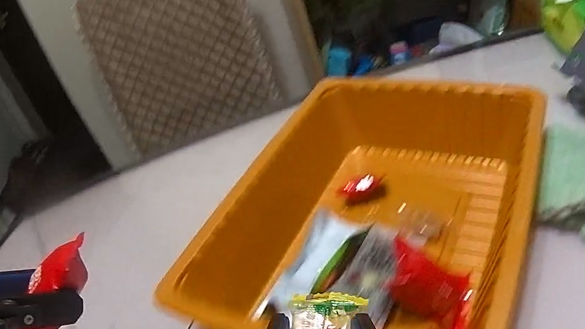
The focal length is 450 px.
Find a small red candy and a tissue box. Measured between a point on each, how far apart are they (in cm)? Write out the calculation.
Small red candy: pixel (368, 186), depth ≈ 37.0 cm
Tissue box: pixel (562, 19), depth ≈ 44.1 cm
Gap in the image plane ≈ 33.2 cm
Depth gap = 44.1 − 37.0 = 7.1 cm
Distance = √(gap in the image plane² + depth gap²) = √(33.2² + 7.1²) = 34.0 cm
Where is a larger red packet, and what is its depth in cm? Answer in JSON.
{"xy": [61, 269], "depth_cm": 20.2}
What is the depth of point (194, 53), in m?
1.017
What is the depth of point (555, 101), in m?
0.421
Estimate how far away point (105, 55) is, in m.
0.969
